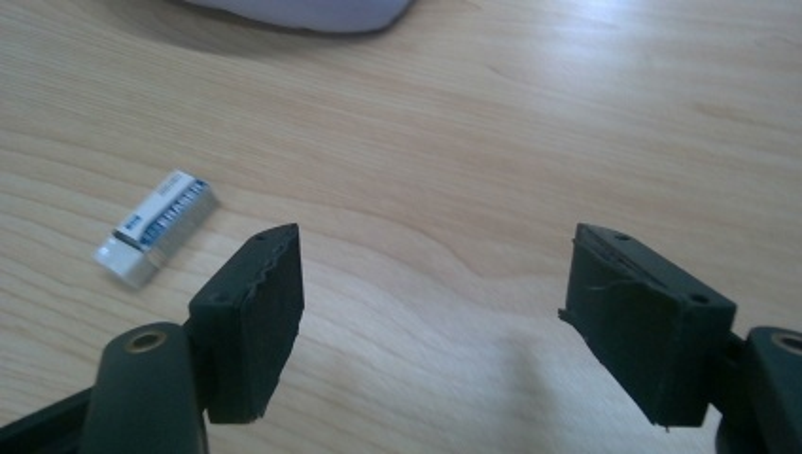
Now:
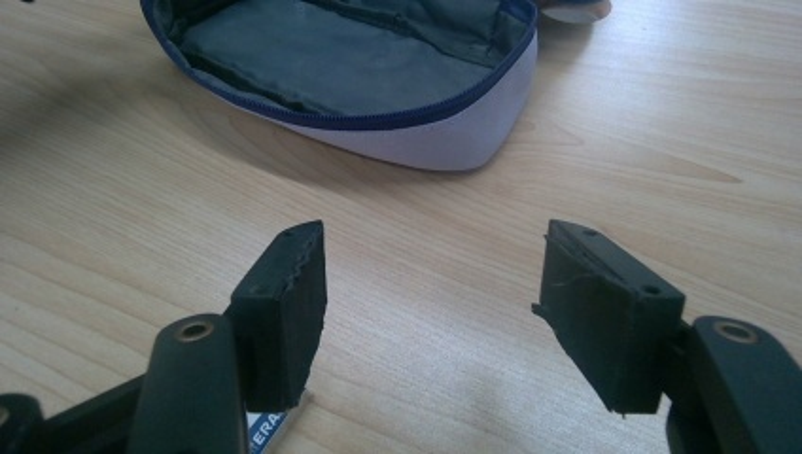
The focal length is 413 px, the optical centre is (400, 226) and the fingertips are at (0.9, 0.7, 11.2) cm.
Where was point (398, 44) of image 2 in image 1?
out of view
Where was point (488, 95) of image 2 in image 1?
out of view
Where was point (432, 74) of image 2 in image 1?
out of view
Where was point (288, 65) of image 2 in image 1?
out of view
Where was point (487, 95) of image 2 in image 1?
out of view
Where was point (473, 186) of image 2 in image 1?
[383, 48]
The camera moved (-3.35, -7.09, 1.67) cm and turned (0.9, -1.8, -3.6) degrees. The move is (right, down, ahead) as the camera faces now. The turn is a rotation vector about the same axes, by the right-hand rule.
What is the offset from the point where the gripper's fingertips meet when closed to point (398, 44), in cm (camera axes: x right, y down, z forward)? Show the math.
Match in image 1: out of view, so can't triangulate
Depth ≈ 25.1 cm
Right of the camera = (x - centre x) · depth / focal length = (398 - 400) · 25.1 / 413 = -0.1 cm
Down from the camera = (y - centre y) · depth / focal length = (44 - 226) · 25.1 / 413 = -11.1 cm
Offset = (right, down, depth) - fingertips = (-0.1, -11.1, 25.1) - (0.9, 0.7, 11.2) = (-1.0, -11.8, 13.9) cm
Would closing now pinch that exact spot? no
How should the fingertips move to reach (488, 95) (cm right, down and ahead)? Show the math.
Match in image 1: out of view, so can't triangulate
Depth ≈ 17.5 cm
Right of the camera = (x - centre x) · depth / focal length = (488 - 400) · 17.5 / 413 = 3.7 cm
Down from the camera = (y - centre y) · depth / focal length = (95 - 226) · 17.5 / 413 = -5.6 cm
Offset = (right, down, depth) - fingertips = (3.7, -5.6, 17.5) - (0.9, 0.7, 11.2) = (2.8, -6.3, 6.3) cm
Would closing now pinch that exact spot? no
